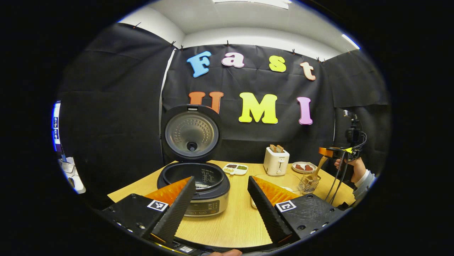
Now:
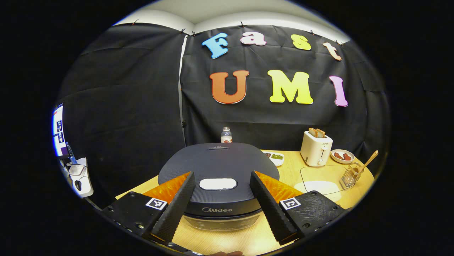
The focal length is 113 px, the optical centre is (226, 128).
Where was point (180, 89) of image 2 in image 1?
[161, 103]
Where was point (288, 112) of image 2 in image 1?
[254, 131]
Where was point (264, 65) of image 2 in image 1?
[238, 87]
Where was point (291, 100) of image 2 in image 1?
[257, 120]
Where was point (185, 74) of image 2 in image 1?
[167, 90]
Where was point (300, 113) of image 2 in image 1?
[265, 131]
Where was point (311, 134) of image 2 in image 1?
[271, 150]
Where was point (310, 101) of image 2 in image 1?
[275, 121]
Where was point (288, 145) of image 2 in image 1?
[252, 158]
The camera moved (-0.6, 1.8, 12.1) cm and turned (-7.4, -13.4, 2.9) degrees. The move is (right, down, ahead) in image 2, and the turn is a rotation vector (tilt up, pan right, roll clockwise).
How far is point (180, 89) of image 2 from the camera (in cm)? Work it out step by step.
Match in image 1: (161, 103)
Lens distortion: too large to triangulate
Depth by eye ≈ 90.0 cm
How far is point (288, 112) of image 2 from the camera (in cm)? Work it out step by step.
Match in image 1: (254, 131)
Lens distortion: too large to triangulate
Depth by eye ≈ 70.4 cm
